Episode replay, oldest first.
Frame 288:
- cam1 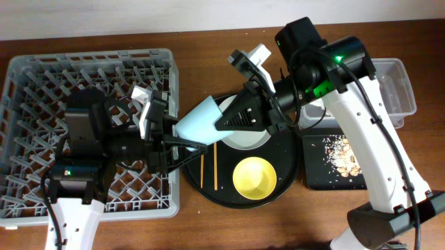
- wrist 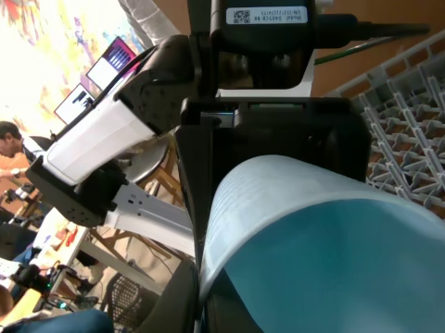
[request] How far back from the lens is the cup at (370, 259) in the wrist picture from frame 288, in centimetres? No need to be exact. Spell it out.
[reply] Twelve centimetres.
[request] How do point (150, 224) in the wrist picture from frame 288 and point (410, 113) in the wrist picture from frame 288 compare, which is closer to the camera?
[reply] Point (150, 224) in the wrist picture from frame 288.
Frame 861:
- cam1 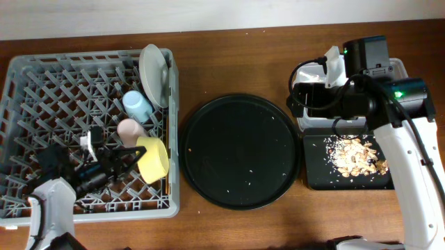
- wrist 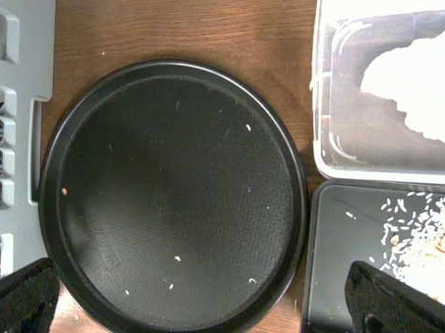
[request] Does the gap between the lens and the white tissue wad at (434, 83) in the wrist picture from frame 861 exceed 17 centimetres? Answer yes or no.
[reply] Yes.
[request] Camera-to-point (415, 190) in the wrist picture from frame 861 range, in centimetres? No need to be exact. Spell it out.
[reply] Thirty-two centimetres.
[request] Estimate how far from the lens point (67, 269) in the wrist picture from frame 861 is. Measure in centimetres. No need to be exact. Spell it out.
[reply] Forty-one centimetres.
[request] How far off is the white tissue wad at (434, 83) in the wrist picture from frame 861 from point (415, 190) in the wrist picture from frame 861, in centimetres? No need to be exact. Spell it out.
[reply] Eleven centimetres.
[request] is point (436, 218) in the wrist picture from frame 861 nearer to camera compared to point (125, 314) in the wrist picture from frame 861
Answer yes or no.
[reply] Yes.
